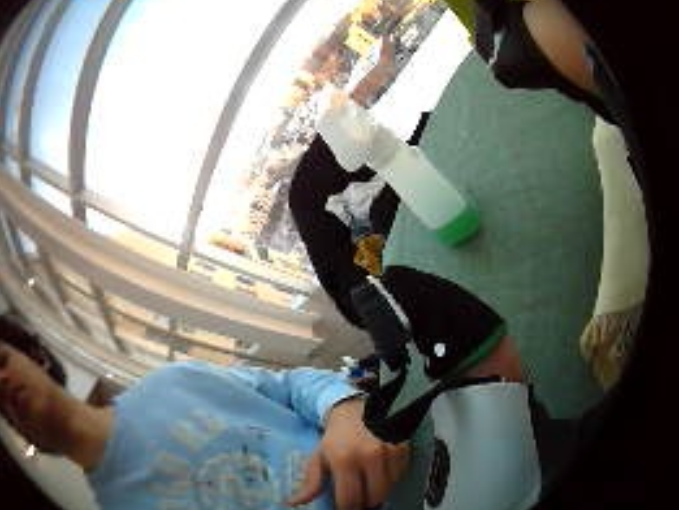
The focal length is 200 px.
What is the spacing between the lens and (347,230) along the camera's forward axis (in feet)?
1.988

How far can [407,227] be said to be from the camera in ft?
0.992

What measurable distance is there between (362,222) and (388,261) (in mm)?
293

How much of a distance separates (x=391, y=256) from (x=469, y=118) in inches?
9.77

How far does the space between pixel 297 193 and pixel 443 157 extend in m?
0.468

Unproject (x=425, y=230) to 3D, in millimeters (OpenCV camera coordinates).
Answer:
(120, -33, 273)

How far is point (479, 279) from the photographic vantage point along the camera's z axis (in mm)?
190

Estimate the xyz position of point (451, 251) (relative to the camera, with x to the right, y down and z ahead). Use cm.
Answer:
(13.5, -0.3, 23.0)

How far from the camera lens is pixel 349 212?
59.9 centimetres

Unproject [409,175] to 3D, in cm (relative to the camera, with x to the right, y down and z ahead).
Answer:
(7.7, -8.3, 20.4)

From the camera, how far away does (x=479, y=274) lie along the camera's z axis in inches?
7.55

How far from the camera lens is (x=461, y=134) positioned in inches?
9.79

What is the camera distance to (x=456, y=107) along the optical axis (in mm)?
261

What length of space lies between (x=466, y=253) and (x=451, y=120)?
225 mm

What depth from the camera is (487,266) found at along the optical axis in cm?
18.7

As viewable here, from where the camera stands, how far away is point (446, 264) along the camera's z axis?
23.1 cm

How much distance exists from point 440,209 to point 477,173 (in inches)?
3.63

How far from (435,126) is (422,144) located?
0.041 meters
